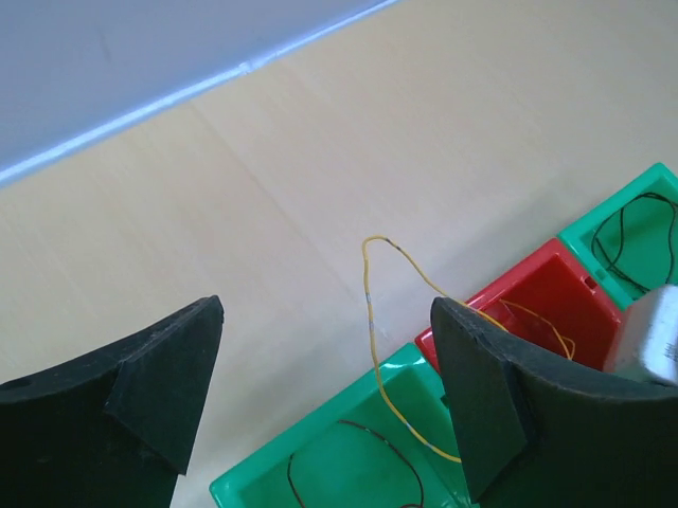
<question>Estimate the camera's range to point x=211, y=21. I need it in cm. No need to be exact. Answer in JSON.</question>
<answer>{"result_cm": 32}</answer>
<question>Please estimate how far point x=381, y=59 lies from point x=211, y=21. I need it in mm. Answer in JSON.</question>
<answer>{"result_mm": 163}</answer>
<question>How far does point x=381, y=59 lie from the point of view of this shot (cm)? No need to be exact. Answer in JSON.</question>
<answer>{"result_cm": 40}</answer>
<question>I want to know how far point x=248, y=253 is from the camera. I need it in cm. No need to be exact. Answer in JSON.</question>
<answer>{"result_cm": 31}</answer>
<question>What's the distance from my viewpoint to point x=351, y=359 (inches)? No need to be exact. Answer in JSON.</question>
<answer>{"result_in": 11}</answer>
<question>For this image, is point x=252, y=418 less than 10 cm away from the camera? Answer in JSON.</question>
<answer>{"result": false}</answer>
